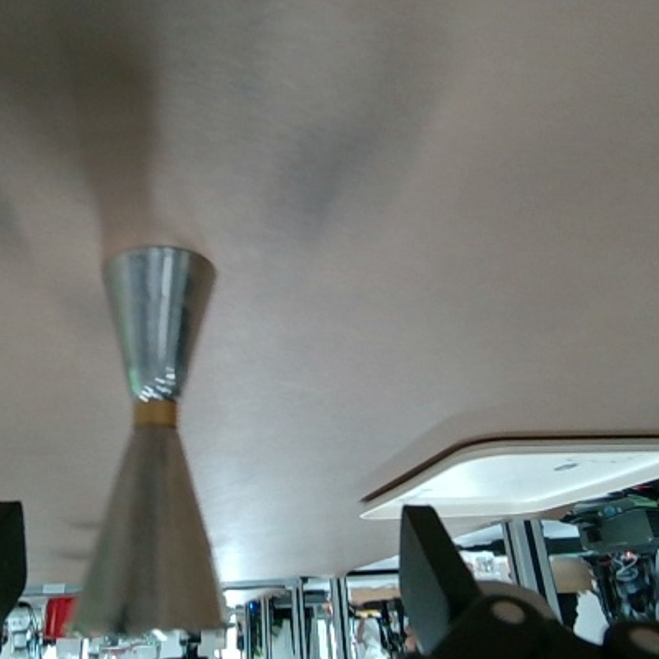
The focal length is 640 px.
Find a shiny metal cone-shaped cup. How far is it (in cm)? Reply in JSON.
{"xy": [150, 580], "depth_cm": 16.7}
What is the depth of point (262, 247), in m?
0.217
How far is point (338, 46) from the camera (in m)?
0.142
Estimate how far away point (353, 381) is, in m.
0.342
